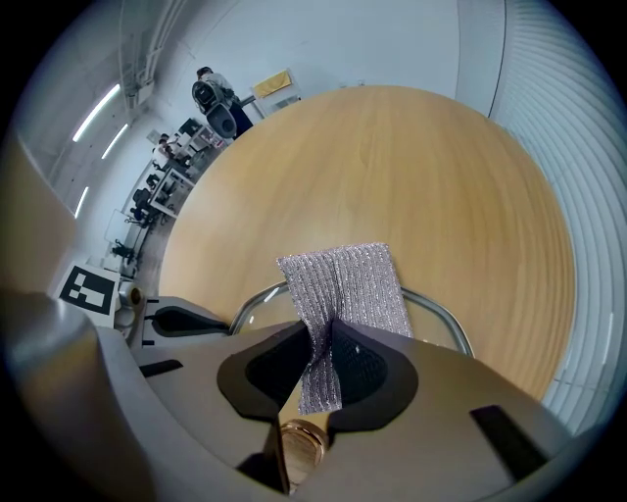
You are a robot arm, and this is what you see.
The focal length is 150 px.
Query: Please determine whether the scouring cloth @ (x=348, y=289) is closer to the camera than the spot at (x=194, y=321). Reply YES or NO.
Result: YES
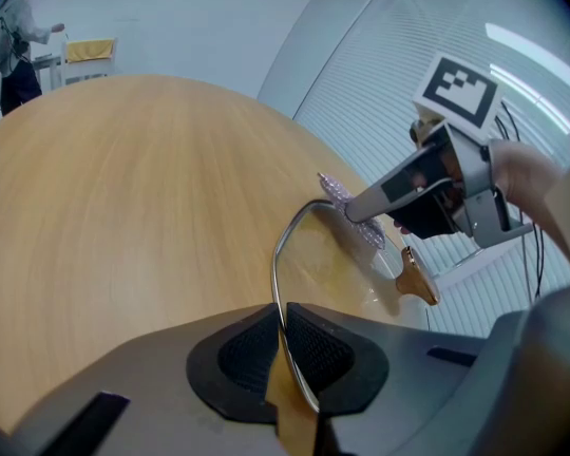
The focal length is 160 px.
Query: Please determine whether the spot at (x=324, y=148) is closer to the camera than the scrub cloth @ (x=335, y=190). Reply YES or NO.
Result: NO
